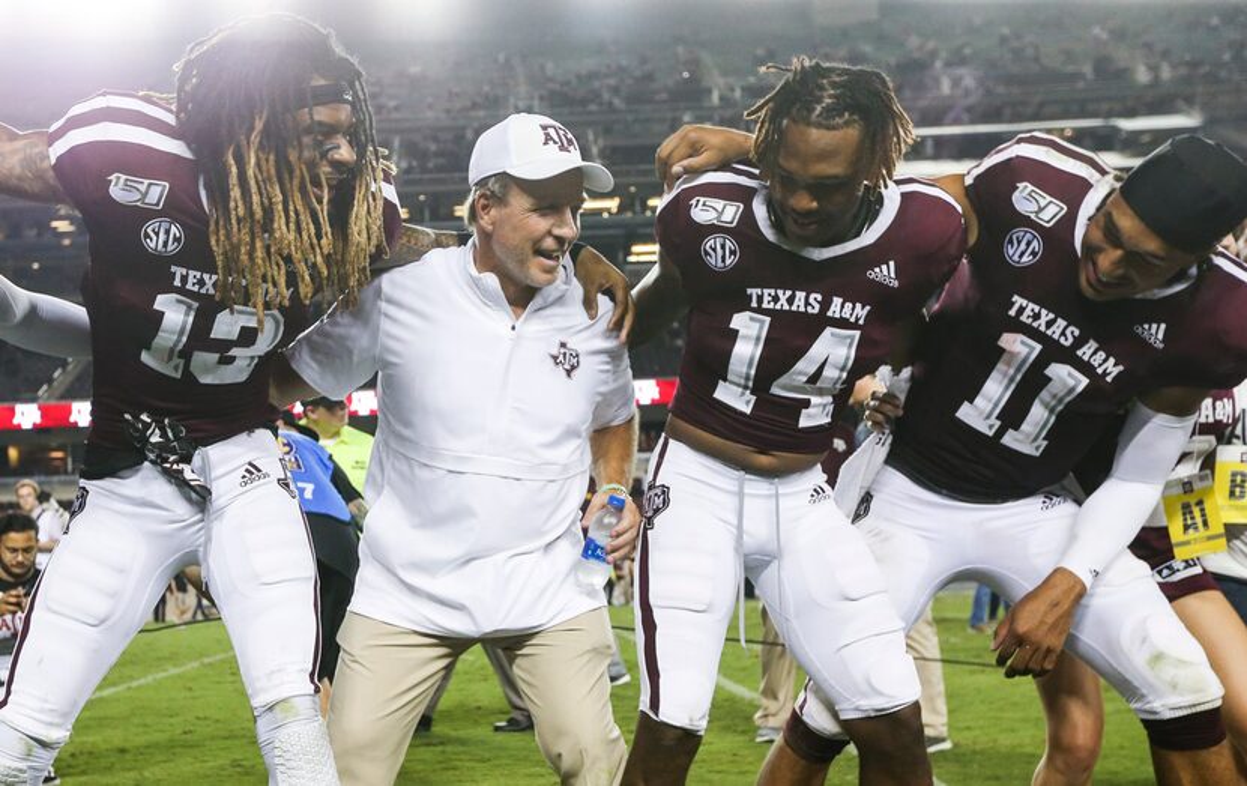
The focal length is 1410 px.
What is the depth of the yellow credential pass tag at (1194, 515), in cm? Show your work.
Opposite edges: (1182, 479), (1203, 556)
Actual size: about 24.4 cm
Size in pixels = sqrt((1203 - 1182)^2 + (556 - 479)^2) = 80 px
Distance = focal length * actual size / size in pixels = 1410 * 24.4 / 80 = 430.1 cm
